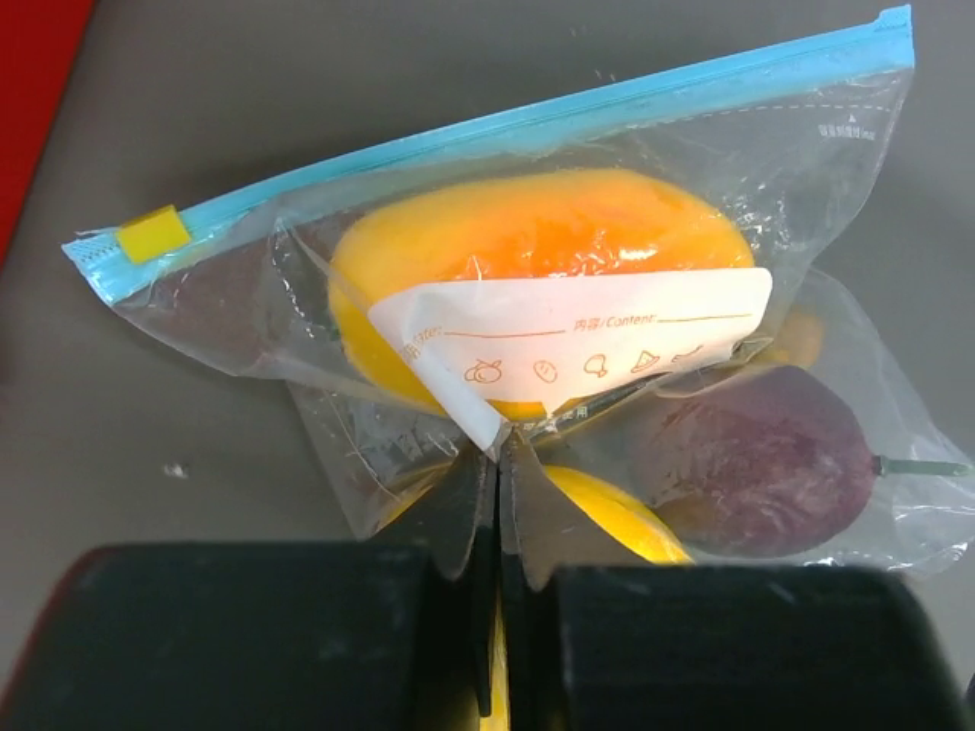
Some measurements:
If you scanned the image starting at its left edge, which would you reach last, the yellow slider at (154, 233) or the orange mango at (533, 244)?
The orange mango
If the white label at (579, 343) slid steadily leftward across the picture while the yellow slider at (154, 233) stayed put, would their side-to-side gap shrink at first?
Yes
